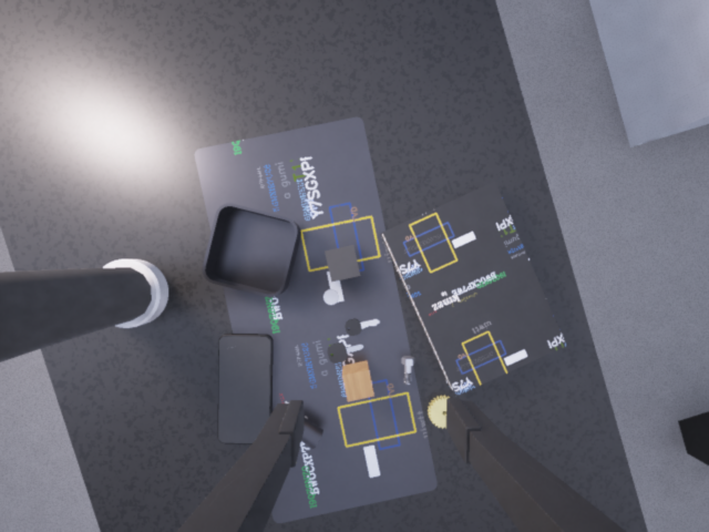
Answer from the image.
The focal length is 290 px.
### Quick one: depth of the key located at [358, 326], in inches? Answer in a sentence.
From the lens, the key located at [358, 326] is about 15.7 inches away.

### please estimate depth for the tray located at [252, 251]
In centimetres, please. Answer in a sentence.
The estimated depth of the tray located at [252, 251] from the camera is 39.6 centimetres.

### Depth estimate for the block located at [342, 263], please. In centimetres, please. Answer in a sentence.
The z-distance from the camera to the block located at [342, 263] is 38.1 centimetres.

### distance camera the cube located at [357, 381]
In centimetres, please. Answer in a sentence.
The cube located at [357, 381] is at a depth of 37.0 centimetres.

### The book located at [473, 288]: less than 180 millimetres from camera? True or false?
false

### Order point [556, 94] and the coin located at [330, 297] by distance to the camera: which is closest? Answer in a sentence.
Between point [556, 94] and the coin located at [330, 297], the one more in the foreground is the coin located at [330, 297].

